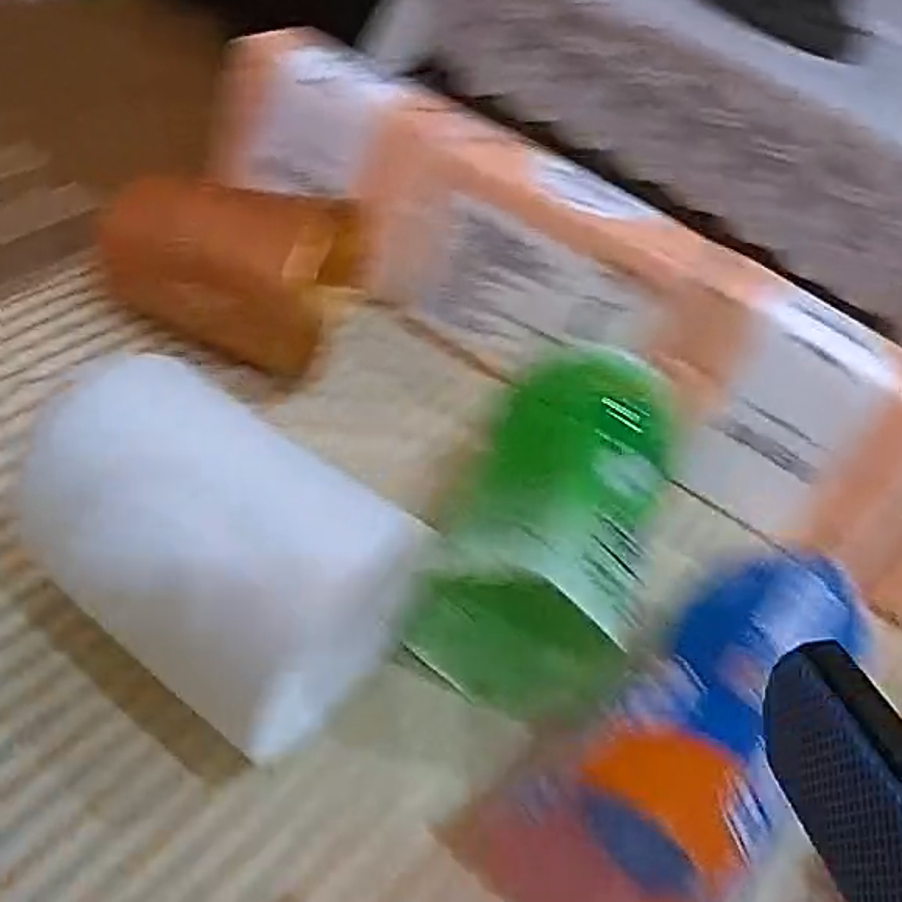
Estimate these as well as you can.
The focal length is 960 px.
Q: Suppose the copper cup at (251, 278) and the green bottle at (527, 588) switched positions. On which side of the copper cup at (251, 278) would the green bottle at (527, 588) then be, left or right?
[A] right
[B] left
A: [B] left
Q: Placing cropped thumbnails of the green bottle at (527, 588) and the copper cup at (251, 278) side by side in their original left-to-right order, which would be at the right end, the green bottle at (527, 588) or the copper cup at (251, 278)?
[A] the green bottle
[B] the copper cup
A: [A] the green bottle
